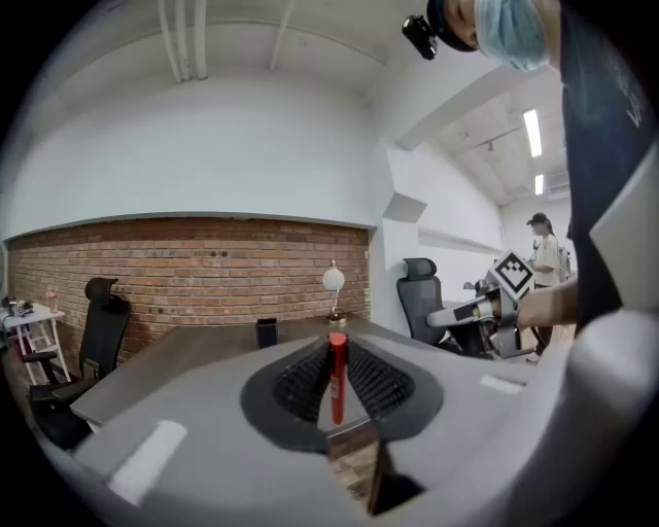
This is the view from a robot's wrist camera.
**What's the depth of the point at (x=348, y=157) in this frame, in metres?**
1.130 metres

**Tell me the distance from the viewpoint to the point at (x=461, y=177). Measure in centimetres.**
217.0 centimetres

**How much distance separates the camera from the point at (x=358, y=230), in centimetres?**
125.7 centimetres

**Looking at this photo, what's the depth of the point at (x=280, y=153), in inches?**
35.6 inches

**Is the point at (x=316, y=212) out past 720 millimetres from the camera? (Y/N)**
Y

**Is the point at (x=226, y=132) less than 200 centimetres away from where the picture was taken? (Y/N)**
Y

